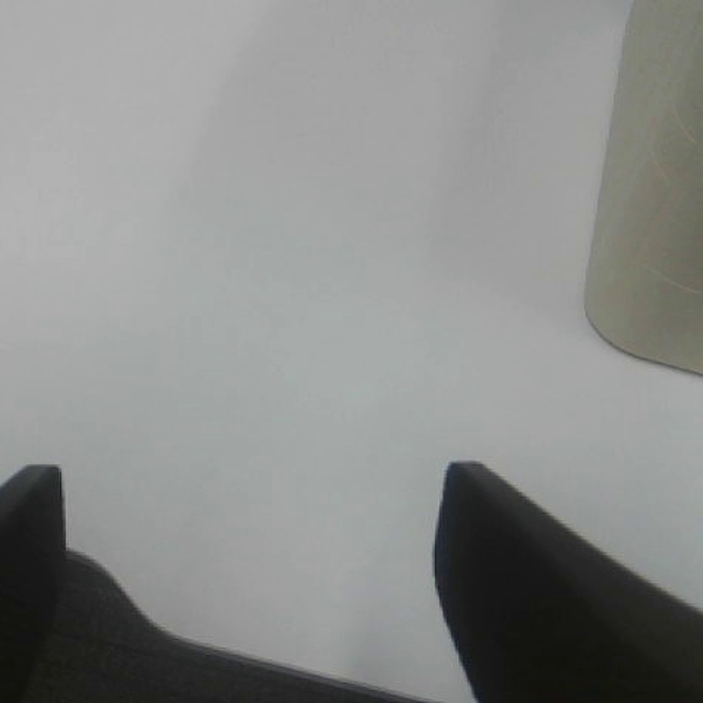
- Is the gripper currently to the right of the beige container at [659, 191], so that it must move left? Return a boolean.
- false
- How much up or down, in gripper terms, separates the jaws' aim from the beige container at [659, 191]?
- up: 0.017 metres
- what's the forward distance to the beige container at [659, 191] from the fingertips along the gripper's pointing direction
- 0.191 metres
